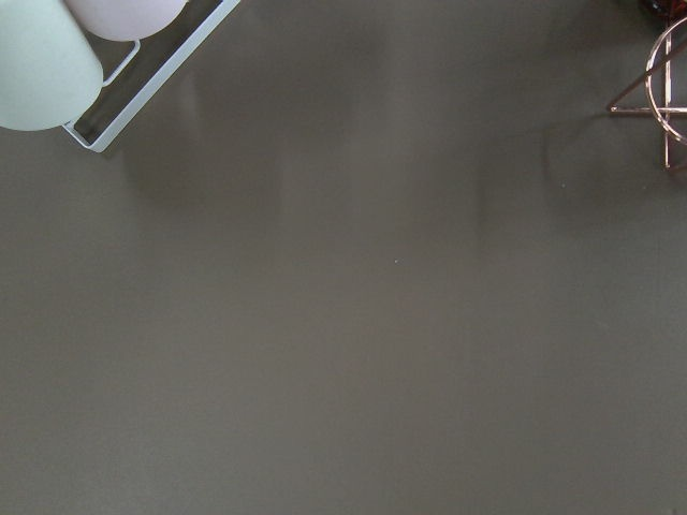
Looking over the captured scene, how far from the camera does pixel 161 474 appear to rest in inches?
14.89

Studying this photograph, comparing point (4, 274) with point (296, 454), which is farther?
point (4, 274)

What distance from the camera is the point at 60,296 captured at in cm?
39.0

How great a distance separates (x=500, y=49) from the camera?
367 millimetres

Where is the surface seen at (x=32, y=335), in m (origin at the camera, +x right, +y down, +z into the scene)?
(-0.244, 0.059, 0.391)

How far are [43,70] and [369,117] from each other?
0.689 ft

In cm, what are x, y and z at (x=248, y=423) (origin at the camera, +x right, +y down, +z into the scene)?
(-7.1, 12.2, 37.4)

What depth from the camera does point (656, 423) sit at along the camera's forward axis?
13.75 inches

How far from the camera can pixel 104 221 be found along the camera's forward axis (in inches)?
15.31

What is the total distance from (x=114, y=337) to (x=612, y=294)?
371mm

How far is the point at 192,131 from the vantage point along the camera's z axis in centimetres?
38.5

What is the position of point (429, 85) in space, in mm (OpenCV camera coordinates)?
(64, -130, 371)

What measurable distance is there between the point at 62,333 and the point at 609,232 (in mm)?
417

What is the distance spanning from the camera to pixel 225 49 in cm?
38.5

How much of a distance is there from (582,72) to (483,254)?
150 mm

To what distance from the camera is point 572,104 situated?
1.185 ft

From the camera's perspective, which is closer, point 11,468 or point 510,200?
point 510,200

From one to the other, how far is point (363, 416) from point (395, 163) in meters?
0.188

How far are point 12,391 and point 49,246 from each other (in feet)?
0.387

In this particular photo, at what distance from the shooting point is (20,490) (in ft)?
1.271
